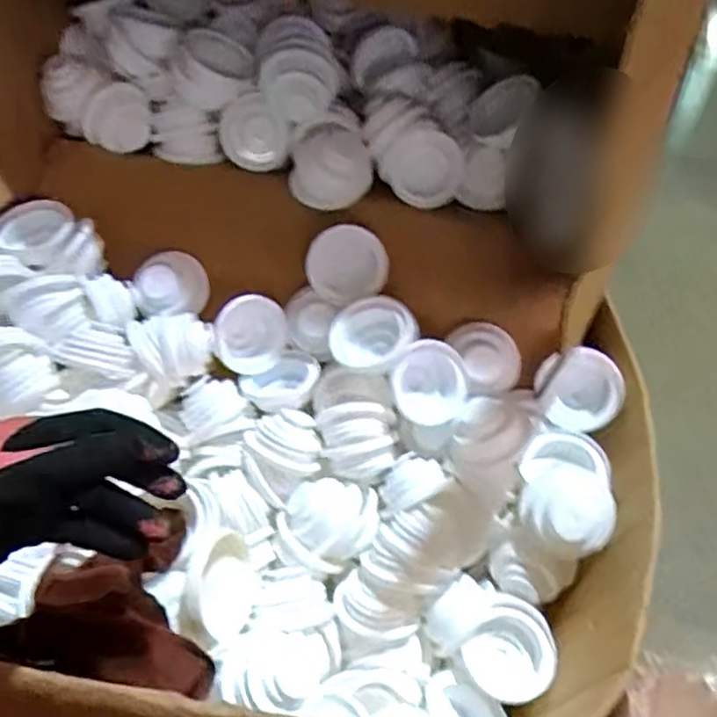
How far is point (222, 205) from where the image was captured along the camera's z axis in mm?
725

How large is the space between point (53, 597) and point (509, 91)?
594 mm

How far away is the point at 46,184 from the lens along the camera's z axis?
678 mm

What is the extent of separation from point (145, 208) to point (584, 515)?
1.704 feet

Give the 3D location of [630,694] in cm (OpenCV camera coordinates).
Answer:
(17.7, 21.8, 44.3)

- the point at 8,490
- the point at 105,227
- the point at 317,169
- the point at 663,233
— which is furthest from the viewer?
the point at 663,233

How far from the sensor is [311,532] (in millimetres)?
572

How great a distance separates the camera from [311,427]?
0.61 meters

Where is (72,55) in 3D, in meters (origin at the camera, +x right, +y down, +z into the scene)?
(-0.265, -0.280, 0.633)

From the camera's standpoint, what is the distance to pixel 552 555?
54.9 cm

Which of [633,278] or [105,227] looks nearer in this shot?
[105,227]

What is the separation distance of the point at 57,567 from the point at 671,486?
48.70 inches

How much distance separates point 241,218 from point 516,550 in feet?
1.44

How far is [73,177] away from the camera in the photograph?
2.211ft

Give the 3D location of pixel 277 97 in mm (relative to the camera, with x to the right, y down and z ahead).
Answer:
(-76, -245, 642)

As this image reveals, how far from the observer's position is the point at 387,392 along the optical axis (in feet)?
2.01

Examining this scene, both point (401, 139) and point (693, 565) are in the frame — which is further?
point (693, 565)

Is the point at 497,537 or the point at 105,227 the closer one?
the point at 497,537

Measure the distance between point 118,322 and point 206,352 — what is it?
9.0 centimetres

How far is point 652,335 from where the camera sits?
1.36 meters

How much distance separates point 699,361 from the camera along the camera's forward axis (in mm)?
1353

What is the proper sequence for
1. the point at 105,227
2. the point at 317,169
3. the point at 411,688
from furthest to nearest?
the point at 105,227 → the point at 317,169 → the point at 411,688

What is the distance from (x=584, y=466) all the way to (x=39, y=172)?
57.1 cm
